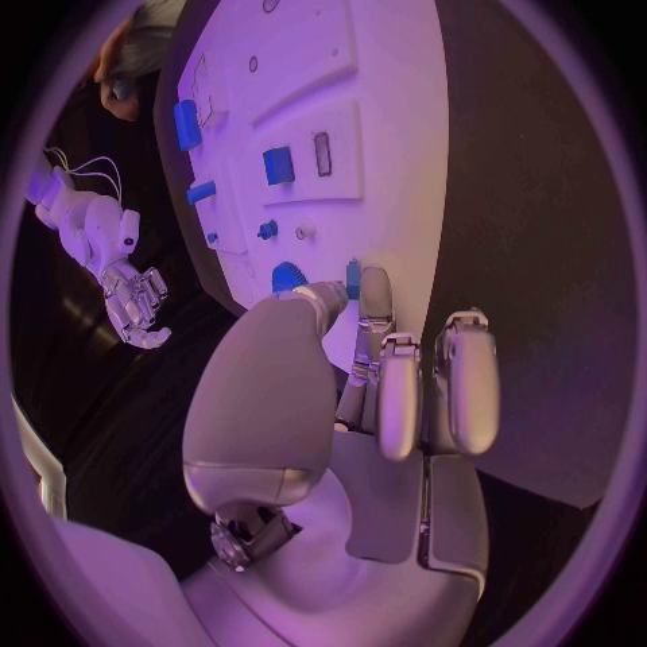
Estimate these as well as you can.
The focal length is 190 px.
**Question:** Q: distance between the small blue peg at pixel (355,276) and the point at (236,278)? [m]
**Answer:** ~0.271 m

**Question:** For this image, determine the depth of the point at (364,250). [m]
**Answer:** ~0.137 m

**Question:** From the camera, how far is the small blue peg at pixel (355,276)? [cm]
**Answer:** ~14.3 cm

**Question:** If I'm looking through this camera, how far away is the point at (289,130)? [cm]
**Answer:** ~10.9 cm

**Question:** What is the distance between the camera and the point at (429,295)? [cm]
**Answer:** ~12.3 cm

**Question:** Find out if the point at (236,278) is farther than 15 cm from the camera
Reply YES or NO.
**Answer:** YES

